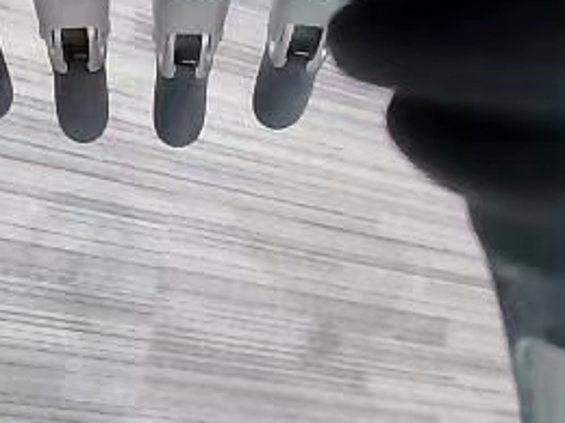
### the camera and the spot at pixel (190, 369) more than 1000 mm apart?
No.

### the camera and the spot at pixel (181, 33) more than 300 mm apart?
No.

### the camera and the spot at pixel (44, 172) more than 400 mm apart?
Yes.

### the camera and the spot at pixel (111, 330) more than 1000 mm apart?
No.

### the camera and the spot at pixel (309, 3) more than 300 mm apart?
No.

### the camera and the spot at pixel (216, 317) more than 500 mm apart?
Yes.

